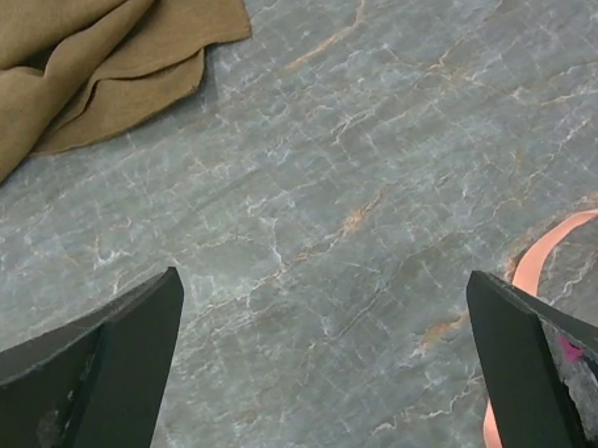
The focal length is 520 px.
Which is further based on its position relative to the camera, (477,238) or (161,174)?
(161,174)

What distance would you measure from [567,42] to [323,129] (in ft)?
0.660

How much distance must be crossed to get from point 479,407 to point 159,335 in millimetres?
231

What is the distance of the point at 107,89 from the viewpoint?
0.491 meters

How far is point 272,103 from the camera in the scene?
445mm

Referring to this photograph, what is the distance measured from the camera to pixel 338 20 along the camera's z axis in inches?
18.27

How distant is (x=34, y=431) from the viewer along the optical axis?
80 mm

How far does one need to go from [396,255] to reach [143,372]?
0.828 feet

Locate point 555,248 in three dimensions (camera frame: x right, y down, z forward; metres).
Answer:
(0.164, 0.016, 0.319)

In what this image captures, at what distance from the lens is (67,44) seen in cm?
49.3

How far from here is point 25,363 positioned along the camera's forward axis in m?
0.087

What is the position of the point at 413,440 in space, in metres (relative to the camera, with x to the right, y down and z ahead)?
(0.068, 0.128, 0.302)

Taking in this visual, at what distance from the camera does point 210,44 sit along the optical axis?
48.5 cm

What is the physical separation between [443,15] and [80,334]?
0.420m

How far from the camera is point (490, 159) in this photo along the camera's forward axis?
0.360m

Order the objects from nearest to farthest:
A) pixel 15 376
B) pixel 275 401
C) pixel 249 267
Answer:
pixel 15 376 → pixel 275 401 → pixel 249 267

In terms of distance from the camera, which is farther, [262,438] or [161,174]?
[161,174]

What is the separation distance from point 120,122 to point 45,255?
13.7 cm

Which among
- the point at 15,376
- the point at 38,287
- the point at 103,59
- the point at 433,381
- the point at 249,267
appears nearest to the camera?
the point at 15,376

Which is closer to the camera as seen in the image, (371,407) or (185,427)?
(371,407)

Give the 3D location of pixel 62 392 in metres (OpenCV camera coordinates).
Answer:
(-0.039, 0.028, 0.087)

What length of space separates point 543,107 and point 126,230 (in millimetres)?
343

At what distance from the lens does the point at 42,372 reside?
8.3 cm
